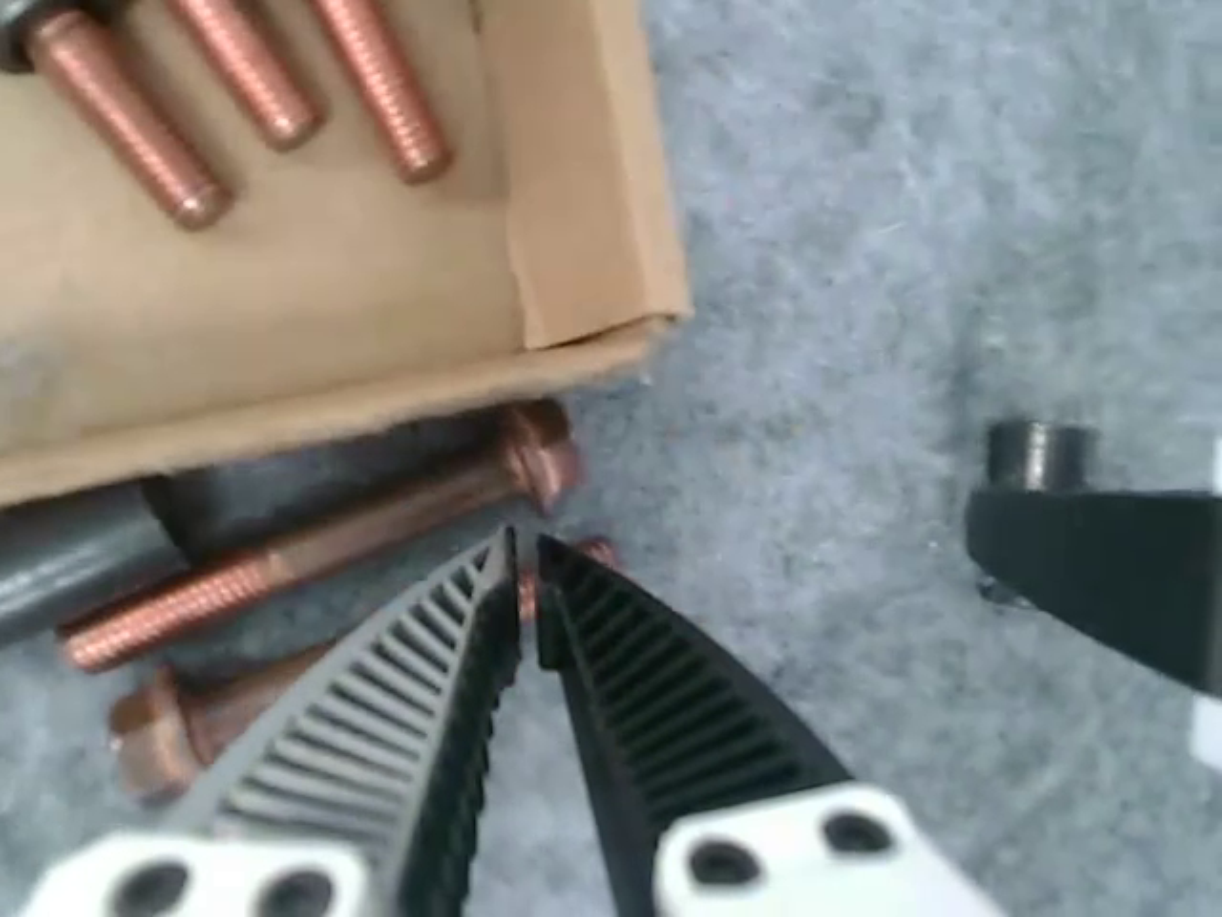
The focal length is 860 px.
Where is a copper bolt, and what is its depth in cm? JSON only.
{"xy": [531, 459], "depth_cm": 12.8}
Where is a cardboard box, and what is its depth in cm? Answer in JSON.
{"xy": [354, 300], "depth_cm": 13.1}
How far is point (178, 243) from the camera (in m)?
0.124
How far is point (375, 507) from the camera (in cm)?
12.6
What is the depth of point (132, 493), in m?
0.108
